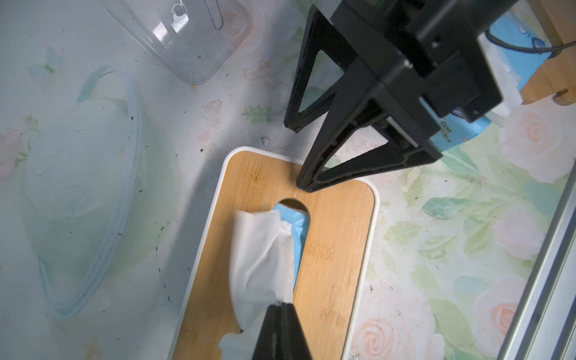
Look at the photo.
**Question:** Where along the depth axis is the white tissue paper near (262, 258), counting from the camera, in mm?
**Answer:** 126 mm

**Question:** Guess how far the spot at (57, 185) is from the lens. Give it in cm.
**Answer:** 23.2 cm

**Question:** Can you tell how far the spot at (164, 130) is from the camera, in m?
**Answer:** 0.232 m

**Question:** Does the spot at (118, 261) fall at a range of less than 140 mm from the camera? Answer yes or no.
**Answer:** No

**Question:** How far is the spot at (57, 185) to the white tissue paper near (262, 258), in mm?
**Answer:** 272 mm

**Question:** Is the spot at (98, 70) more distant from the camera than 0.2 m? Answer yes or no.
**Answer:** Yes

